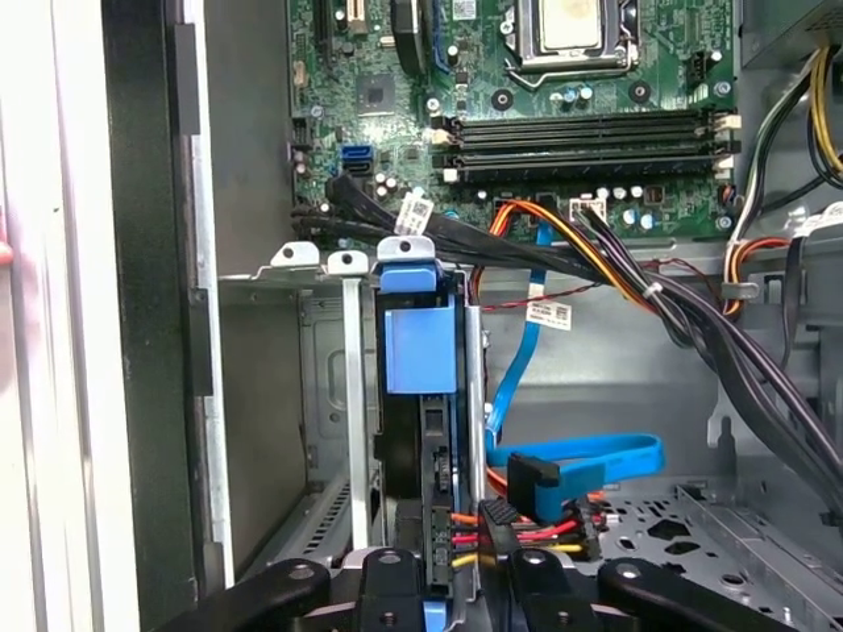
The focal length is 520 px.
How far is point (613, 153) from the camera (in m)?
0.279
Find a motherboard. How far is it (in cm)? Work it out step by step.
Position in the image: (466, 104)
Endpoints: (294, 119), (739, 119)
Apparent span = 739 - 294 = 445 px
True span ≈ 23.7 cm
Distance = focal length * true span / apparent span = 520 * 23.7 / 445 = 27.7 cm
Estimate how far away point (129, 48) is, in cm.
14.5
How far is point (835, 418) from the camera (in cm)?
27.4
